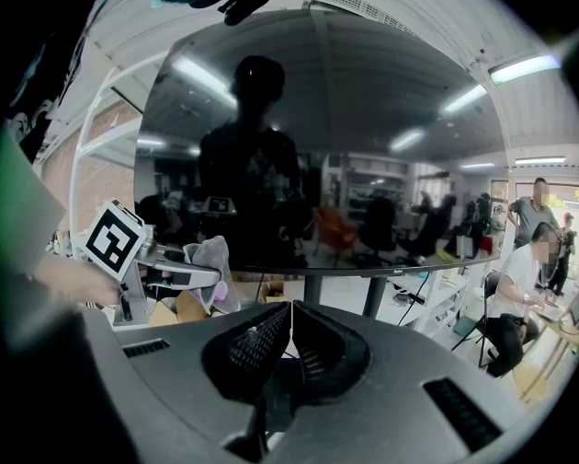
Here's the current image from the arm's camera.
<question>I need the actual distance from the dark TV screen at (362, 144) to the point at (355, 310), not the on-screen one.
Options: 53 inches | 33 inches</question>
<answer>33 inches</answer>
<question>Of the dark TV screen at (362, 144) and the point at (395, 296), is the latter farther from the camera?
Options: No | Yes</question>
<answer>Yes</answer>
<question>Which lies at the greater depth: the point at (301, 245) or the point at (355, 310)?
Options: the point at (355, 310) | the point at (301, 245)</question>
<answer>the point at (355, 310)</answer>
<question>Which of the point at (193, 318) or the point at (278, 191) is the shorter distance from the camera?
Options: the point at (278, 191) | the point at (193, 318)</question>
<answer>the point at (278, 191)</answer>
